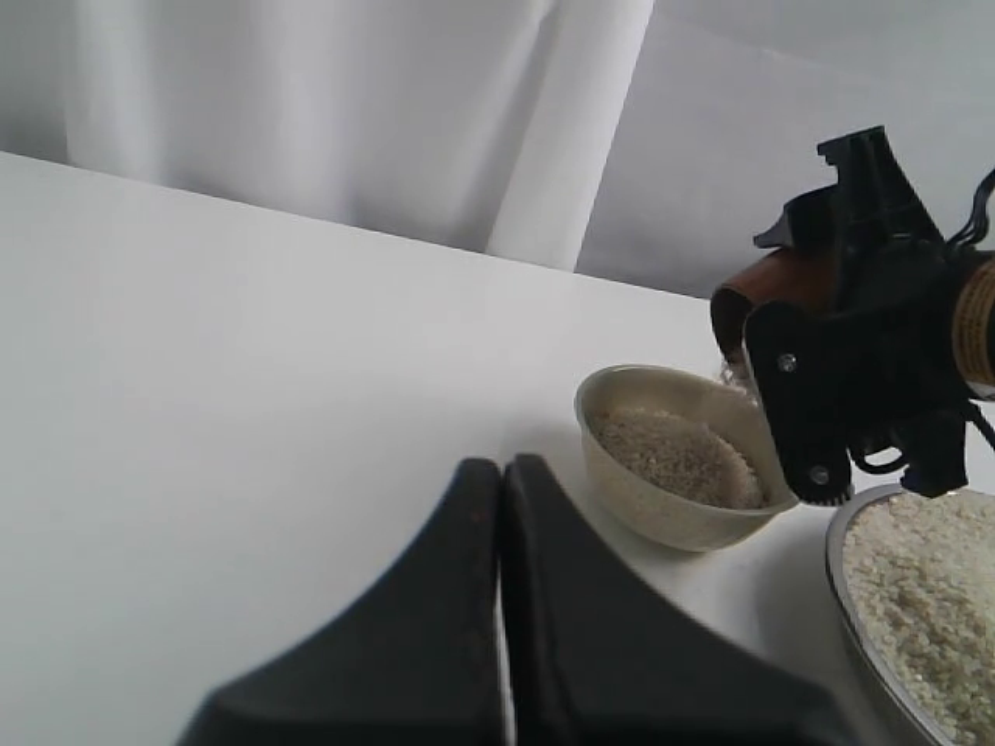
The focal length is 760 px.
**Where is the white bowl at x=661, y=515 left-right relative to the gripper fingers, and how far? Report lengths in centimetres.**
7.8 cm right, approximately.

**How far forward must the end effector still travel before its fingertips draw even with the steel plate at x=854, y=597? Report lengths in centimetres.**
Around 18.1 cm to go.

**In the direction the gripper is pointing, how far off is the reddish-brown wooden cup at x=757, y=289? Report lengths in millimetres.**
Estimated 211 mm.

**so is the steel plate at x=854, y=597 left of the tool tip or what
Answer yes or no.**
no

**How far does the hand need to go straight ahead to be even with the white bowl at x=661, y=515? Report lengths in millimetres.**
Close to 215 mm.

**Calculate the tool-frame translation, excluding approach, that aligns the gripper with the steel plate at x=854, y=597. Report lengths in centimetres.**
The gripper should go 15.8 cm right and 15.7 cm down.

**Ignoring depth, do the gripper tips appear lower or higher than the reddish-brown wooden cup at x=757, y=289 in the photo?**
The gripper tips are lower in the photo.

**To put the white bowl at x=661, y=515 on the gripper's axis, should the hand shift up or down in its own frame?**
In the gripper frame, the vertical direction toward the white bowl at x=661, y=515 is down.

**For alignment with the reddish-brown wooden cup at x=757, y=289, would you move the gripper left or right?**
From what I can see, right.

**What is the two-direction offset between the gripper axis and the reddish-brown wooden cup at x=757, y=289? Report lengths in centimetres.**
It's 11.0 cm right and 2.3 cm down.

